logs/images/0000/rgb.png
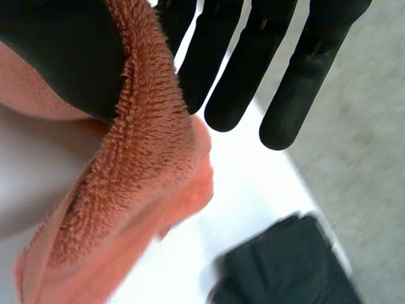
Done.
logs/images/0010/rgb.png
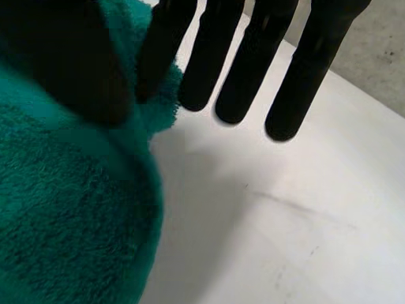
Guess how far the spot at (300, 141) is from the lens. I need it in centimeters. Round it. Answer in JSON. {"value_cm": 27}
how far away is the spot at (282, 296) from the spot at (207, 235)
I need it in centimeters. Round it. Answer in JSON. {"value_cm": 4}
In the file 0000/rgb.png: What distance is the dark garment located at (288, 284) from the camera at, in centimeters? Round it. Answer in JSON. {"value_cm": 40}
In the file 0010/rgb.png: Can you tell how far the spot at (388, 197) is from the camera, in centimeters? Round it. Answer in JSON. {"value_cm": 27}
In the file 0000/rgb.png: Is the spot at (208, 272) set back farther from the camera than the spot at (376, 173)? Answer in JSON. {"value": false}
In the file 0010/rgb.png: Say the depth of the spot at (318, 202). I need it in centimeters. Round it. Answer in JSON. {"value_cm": 21}
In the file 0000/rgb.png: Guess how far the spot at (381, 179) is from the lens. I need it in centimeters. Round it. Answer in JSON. {"value_cm": 64}
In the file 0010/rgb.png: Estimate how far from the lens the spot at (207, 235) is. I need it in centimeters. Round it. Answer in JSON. {"value_cm": 15}
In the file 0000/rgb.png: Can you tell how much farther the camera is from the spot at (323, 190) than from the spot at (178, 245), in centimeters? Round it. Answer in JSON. {"value_cm": 32}
